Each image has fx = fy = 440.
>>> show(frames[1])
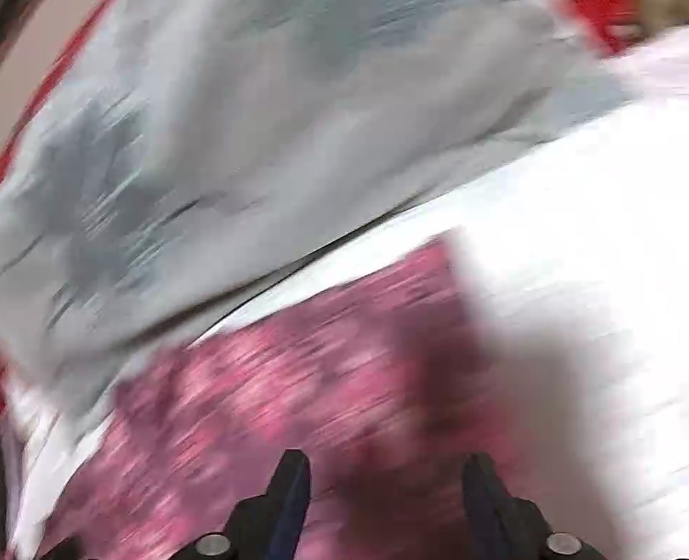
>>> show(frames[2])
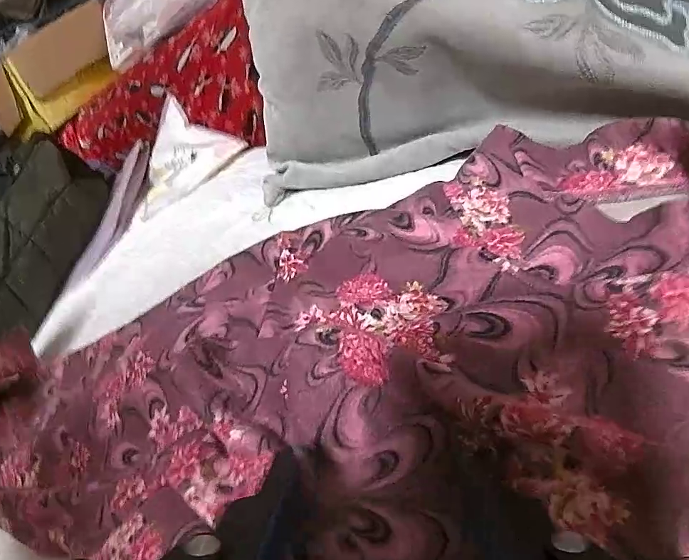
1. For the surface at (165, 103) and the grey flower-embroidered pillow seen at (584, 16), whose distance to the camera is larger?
the surface at (165, 103)
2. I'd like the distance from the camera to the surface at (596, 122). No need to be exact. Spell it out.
eight inches
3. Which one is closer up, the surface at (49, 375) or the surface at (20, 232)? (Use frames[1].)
the surface at (20, 232)
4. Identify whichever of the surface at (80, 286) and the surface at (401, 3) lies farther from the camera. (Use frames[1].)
the surface at (80, 286)
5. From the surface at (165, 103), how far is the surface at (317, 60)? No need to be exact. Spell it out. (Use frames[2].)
fifteen inches
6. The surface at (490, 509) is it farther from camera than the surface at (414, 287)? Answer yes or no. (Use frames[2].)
no
